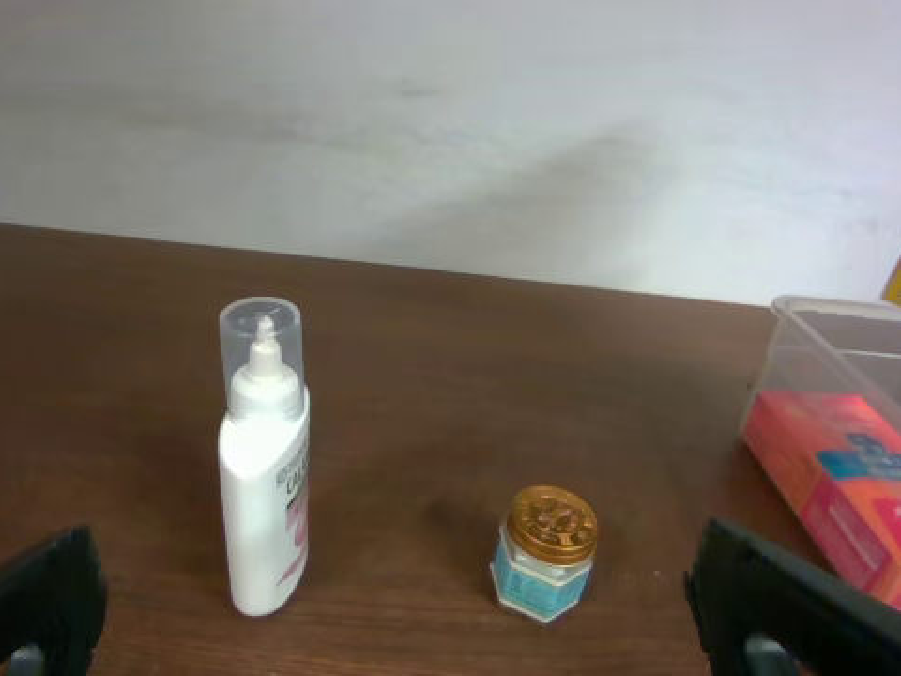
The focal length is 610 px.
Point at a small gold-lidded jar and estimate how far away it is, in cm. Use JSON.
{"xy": [541, 566], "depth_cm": 26.4}
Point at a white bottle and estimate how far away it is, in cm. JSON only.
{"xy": [265, 423], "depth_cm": 22.6}
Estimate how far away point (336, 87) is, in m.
0.557
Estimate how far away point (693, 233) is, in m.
0.600
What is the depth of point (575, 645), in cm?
27.3
